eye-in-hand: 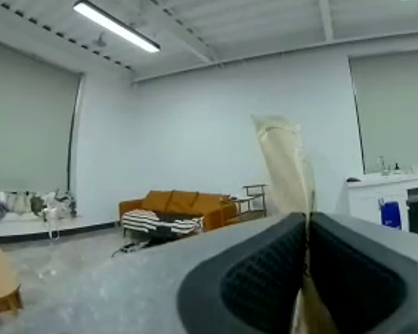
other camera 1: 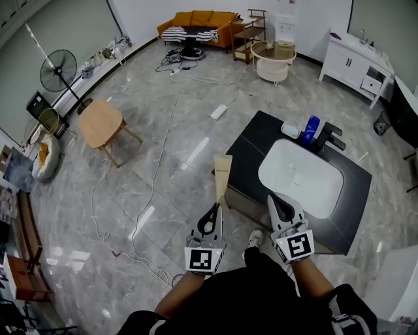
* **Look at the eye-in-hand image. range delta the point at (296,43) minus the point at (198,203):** -0.88m
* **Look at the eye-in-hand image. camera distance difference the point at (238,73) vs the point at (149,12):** 1.12m
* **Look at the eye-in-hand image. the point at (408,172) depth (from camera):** 2.18m
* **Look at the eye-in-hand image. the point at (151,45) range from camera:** 2.77m
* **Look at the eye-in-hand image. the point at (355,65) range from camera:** 2.54m
